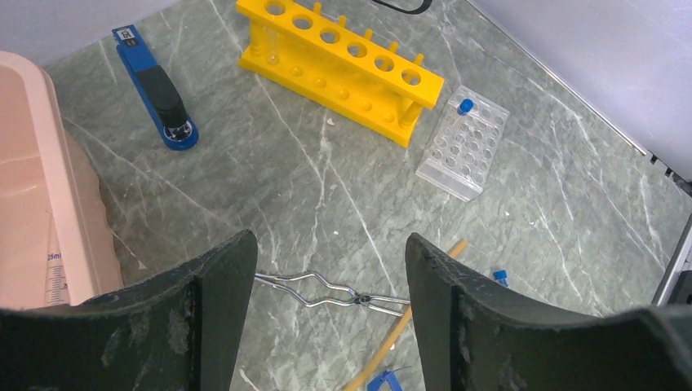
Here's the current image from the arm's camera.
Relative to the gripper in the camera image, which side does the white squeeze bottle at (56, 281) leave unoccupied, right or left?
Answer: right
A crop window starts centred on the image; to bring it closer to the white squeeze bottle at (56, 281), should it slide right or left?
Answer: left
